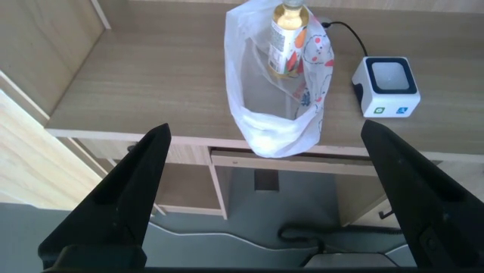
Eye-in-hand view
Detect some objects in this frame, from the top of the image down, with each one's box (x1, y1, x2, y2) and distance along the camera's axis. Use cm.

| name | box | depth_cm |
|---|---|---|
| white plastic bag | [225, 0, 334, 158] | 37.8 |
| gold bottle | [268, 0, 309, 78] | 45.8 |

